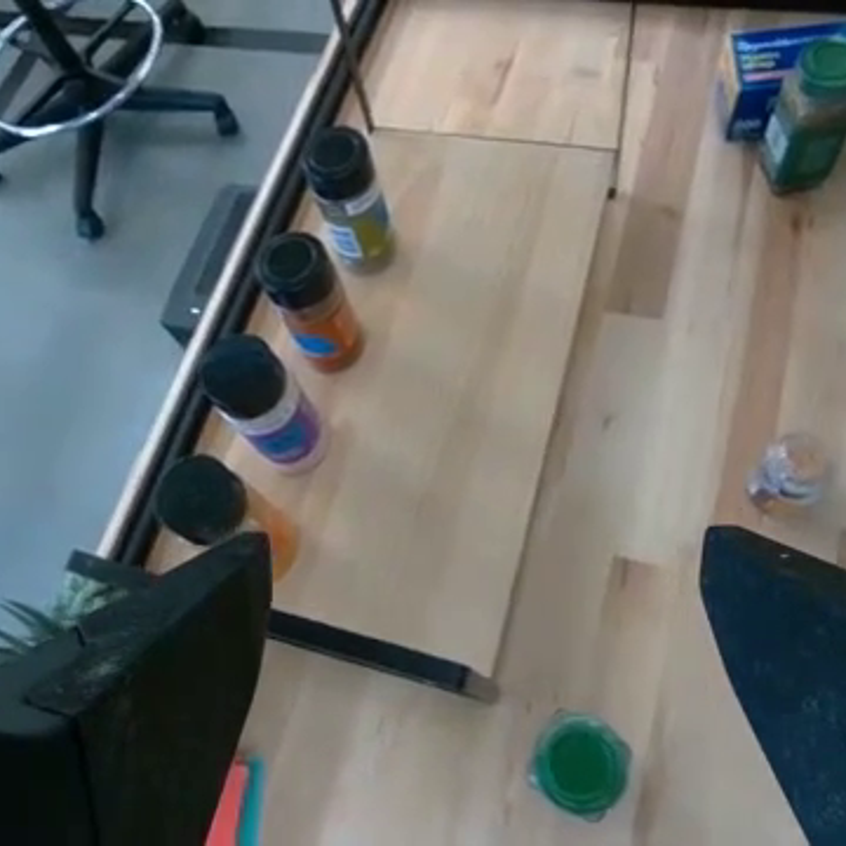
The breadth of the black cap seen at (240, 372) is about 0.048 m.
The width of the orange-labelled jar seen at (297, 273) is 0.040 m.
